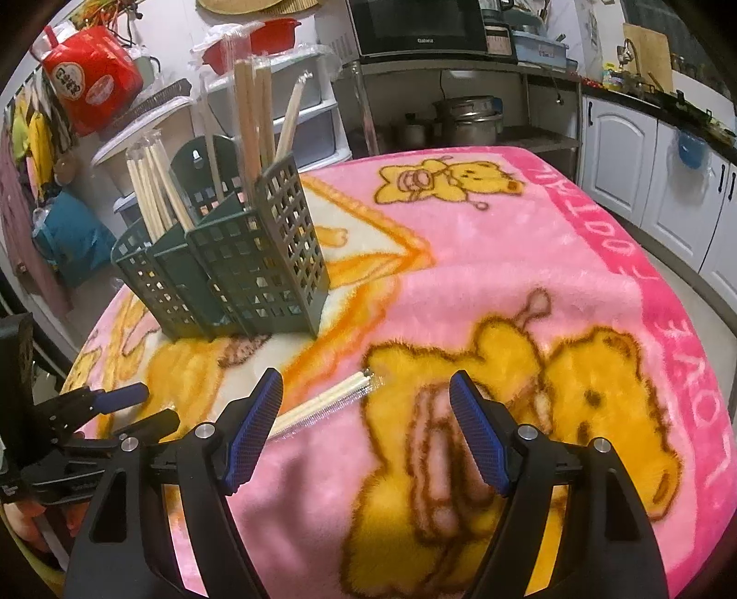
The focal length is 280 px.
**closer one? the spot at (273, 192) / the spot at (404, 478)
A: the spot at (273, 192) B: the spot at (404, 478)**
B: the spot at (404, 478)

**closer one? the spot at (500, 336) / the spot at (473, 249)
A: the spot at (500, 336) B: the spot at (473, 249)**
A: the spot at (500, 336)

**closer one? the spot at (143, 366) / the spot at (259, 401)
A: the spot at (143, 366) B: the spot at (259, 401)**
B: the spot at (259, 401)

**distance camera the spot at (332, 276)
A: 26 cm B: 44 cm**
A: 26 cm

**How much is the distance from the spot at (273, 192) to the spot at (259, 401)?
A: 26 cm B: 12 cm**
B: 12 cm

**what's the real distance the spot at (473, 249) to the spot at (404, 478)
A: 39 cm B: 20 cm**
B: 20 cm

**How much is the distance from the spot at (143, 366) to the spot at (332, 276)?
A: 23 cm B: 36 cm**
A: 23 cm

